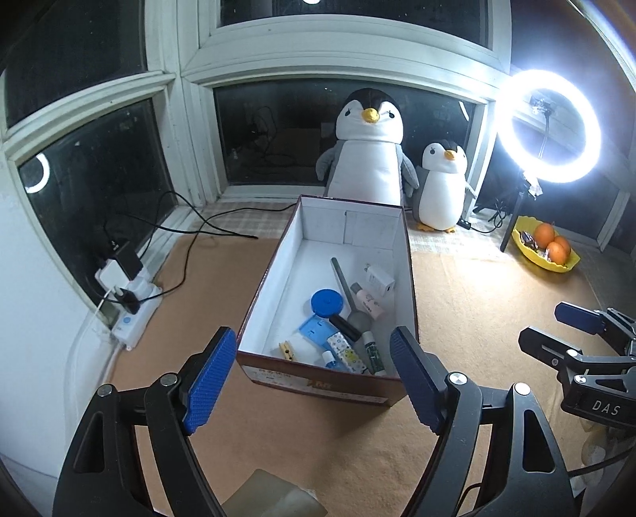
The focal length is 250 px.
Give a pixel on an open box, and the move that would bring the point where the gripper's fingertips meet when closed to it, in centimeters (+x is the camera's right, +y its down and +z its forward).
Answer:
(410, 274), offset (12.4, -2.2, 16.7)

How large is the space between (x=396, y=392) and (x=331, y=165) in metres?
0.44

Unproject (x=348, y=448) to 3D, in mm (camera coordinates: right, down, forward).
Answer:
(41, 219, 227)

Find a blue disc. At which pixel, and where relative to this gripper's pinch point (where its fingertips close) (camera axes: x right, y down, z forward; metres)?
(326, 303), offset (0.020, 0.024, 0.239)

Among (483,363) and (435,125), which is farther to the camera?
(435,125)

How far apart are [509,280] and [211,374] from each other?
57.4cm

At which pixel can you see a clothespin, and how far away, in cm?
(286, 350), 31.7 cm

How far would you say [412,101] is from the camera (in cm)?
43.0

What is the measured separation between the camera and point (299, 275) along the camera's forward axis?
0.43 meters

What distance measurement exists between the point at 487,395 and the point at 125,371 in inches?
17.42

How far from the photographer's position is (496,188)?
0.49m

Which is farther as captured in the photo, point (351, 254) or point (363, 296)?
point (351, 254)

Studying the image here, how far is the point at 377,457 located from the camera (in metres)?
0.22

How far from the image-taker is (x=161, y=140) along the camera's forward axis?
440 mm

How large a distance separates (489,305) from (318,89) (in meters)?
0.57

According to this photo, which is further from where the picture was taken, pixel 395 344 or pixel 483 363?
pixel 483 363

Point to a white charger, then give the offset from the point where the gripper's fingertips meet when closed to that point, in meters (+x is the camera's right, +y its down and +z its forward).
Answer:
[380,280], offset (0.105, -0.010, 0.245)

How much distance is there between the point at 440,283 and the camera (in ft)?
1.35

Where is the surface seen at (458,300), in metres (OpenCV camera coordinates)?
(0.260, 0.064, 0.383)

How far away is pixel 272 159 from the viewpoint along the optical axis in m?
0.58

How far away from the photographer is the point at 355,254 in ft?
1.52

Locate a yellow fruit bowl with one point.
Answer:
[528, 254]
